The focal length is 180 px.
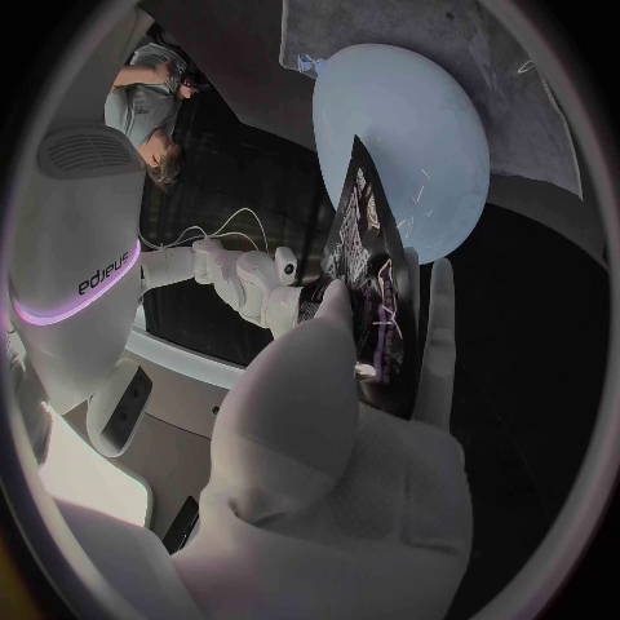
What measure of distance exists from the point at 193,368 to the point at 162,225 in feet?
3.519

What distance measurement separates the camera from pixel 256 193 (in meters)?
0.989

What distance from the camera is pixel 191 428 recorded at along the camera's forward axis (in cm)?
109.8

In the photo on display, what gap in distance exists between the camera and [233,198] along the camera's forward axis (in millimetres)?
991

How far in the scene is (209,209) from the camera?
1.008 metres

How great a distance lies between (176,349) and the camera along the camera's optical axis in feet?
4.801

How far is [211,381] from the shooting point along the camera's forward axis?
144.6 cm

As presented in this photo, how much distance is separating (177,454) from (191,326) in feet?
2.875

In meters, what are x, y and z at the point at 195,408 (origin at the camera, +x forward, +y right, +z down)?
(1.228, -0.997, 0.669)

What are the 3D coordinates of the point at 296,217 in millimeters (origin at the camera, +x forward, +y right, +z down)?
(1065, -99, -484)

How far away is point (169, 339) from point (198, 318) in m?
0.510

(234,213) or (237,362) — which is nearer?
(234,213)

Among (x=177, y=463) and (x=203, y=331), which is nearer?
(x=177, y=463)

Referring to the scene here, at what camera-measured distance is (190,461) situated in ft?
3.015

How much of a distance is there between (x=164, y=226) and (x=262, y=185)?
0.839 meters

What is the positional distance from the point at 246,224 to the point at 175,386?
4.356 ft

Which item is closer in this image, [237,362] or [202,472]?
[202,472]

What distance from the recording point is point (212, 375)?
4.838 ft

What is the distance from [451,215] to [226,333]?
1.559m

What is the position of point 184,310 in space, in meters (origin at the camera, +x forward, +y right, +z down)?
(1.300, -1.118, -0.007)

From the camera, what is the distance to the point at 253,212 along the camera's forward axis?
1.041 meters
